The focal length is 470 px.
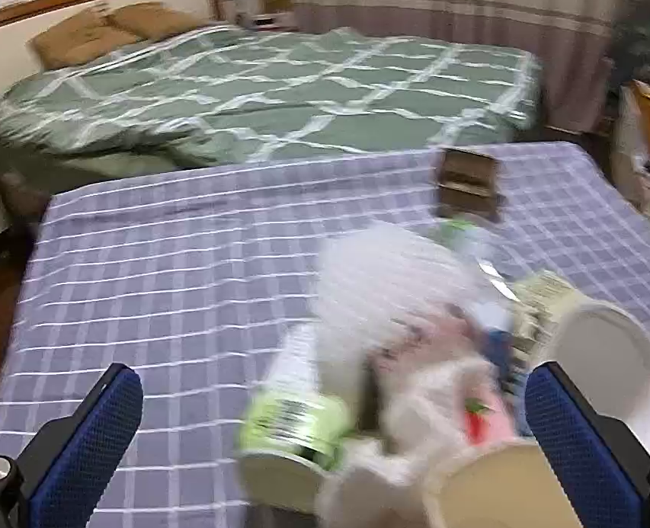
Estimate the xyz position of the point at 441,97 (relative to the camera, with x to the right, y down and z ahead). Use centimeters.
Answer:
(34.7, -49.3, 130.3)

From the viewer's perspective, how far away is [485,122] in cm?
110.4

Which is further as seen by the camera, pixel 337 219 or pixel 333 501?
pixel 337 219

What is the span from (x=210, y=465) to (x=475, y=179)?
36.5 cm

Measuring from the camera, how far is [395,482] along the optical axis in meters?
0.155

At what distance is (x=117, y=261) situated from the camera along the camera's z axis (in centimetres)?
40.6

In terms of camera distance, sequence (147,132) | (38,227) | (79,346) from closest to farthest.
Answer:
(79,346)
(147,132)
(38,227)

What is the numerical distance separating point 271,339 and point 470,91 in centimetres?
130.9

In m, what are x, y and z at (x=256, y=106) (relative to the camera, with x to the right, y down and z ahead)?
(-0.199, -0.455, 1.296)

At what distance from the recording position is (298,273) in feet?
1.262

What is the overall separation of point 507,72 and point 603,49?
4.395 ft

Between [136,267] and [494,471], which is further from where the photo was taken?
[136,267]

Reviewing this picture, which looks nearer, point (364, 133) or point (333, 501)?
point (333, 501)

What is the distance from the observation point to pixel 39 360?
12.00 inches

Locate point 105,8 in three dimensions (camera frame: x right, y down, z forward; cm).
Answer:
(-118.5, -135.6, 205.0)

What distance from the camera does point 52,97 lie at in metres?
1.574

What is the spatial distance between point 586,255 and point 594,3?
2.784 m

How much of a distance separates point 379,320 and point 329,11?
3.370m

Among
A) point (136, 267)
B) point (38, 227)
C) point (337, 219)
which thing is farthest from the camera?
point (38, 227)

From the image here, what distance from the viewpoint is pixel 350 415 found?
218 millimetres

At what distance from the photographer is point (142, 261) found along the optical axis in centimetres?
40.4

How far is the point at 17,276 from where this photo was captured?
1603 millimetres

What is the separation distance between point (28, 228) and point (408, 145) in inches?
60.21
